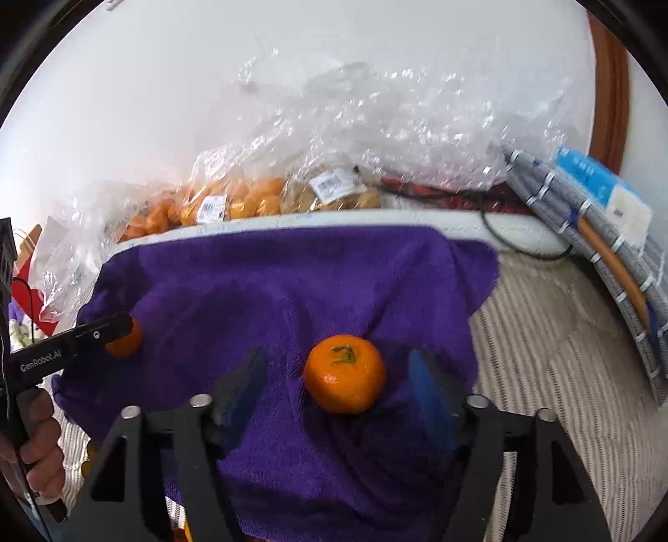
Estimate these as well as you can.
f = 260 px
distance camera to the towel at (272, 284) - 0.207 m.
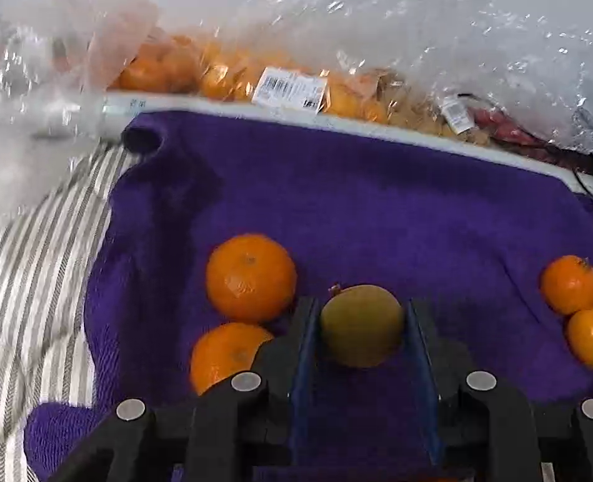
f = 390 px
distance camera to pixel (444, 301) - 0.211 m.
